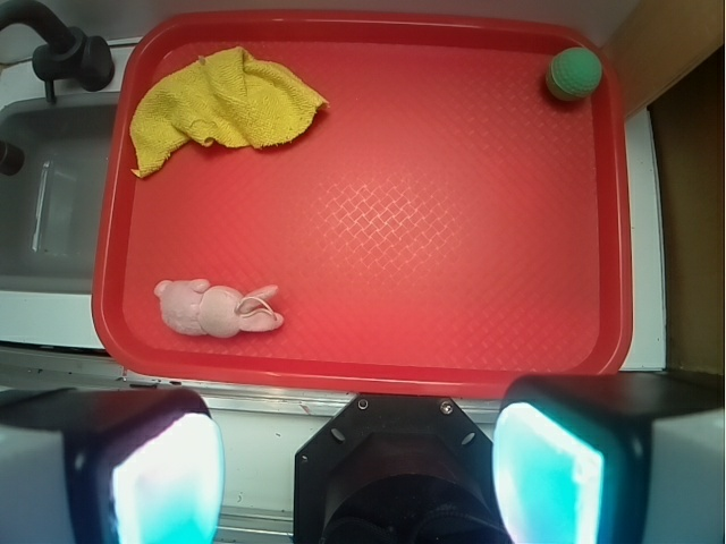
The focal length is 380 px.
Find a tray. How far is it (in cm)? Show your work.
Position in the image: (454, 226)
Edges: (106, 190), (627, 215)
Apparent size = √((627 − 106)² + (215 − 190)²) = 522 px
Physical size ≈ 41.1 cm
Distance from the camera = focal length × physical size / apparent size = 380 × 41.1 / 522 = 29.9 cm
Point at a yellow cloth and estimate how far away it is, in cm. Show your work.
Position in the image: (221, 104)
Edges: (131, 126), (305, 84)
Apparent size = √((305 − 131)² + (126 − 84)²) = 179 px
Physical size ≈ 14.7 cm
Distance from the camera = focal length × physical size / apparent size = 380 × 14.7 / 179 = 31.2 cm
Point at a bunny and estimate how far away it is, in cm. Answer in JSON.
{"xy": [216, 307], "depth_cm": 26.3}
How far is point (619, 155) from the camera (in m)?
0.28
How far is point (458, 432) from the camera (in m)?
0.26
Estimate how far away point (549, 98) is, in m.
0.30
